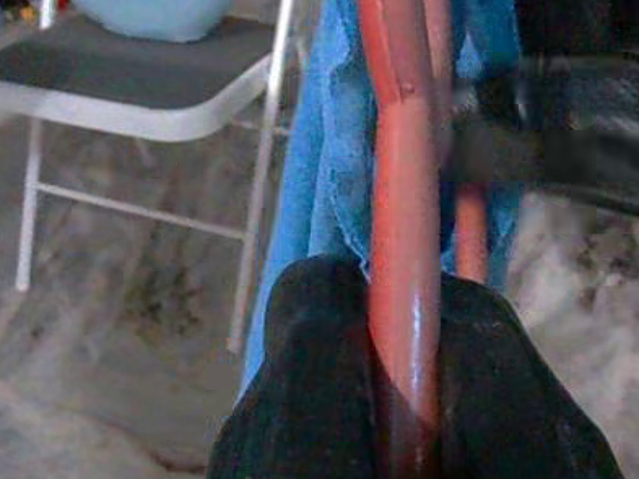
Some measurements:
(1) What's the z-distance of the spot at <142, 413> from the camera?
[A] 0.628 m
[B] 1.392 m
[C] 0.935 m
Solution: [C] 0.935 m
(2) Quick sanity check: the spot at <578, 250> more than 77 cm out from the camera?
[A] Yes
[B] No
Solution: [A] Yes
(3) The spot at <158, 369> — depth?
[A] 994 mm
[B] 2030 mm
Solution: [A] 994 mm
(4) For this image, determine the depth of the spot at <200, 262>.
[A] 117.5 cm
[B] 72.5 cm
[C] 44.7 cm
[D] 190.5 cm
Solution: [A] 117.5 cm
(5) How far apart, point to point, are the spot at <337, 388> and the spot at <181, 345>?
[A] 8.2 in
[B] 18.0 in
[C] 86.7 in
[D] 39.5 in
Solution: [D] 39.5 in
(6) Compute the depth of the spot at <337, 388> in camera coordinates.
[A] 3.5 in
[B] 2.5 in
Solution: [B] 2.5 in
